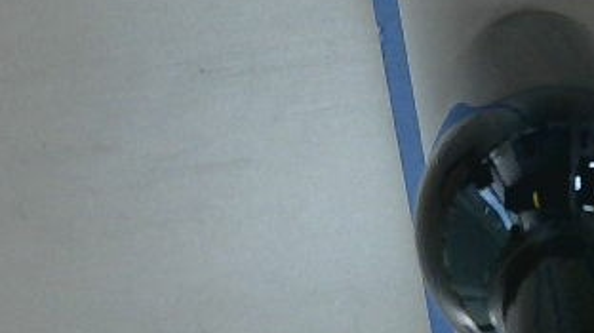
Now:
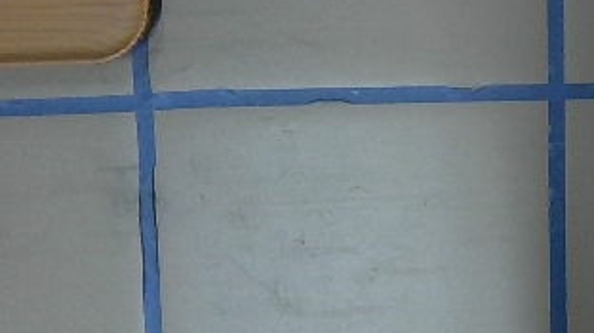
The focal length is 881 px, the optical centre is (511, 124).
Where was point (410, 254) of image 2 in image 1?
[196, 144]
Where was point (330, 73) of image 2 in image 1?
out of view
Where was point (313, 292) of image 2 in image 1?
[74, 210]
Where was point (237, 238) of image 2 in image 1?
out of view
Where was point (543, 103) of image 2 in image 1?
out of view
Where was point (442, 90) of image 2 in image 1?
out of view
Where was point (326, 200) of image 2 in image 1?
[61, 83]
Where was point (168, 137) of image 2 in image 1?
out of view
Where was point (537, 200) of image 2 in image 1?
[365, 48]
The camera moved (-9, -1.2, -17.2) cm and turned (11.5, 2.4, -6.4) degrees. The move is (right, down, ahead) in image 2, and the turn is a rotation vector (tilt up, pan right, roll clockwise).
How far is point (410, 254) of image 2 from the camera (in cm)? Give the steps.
Same point in image 1: (196, 144)
Lens distortion: small
With the camera's turn undone = (196, 144) rotated by (-11.5, -2.4, 6.4) degrees = (136, 286)
Shift in x = 136 - 410 = -274 px
Pixels from centre = 136 - 511 = -375 px
Depth = (focal length · move right - pixels from centre · move ahead) / shift = (881 · (-9) - (-375) · (-17.2)) / (-274) = (-7929 - 6450) / (-274) = -14379 / (-274) = 52.5 cm
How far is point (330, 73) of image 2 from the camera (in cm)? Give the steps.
Same point in image 1: out of view, so can't triangulate
Depth by eye ≈ 51.5 cm
